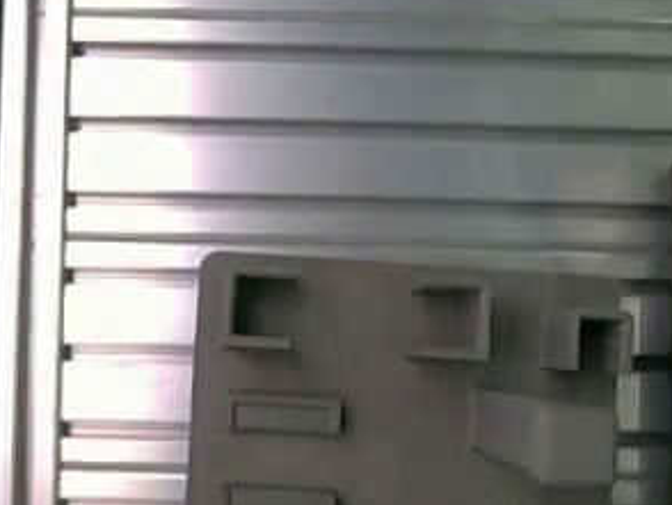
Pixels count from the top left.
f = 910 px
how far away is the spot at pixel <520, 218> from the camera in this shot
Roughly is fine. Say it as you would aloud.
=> forty-nine centimetres
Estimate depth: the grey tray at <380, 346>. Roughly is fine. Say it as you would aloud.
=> forty-seven centimetres
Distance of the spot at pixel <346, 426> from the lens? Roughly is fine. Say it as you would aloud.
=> forty-six centimetres
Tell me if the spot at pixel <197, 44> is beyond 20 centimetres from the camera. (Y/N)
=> Y
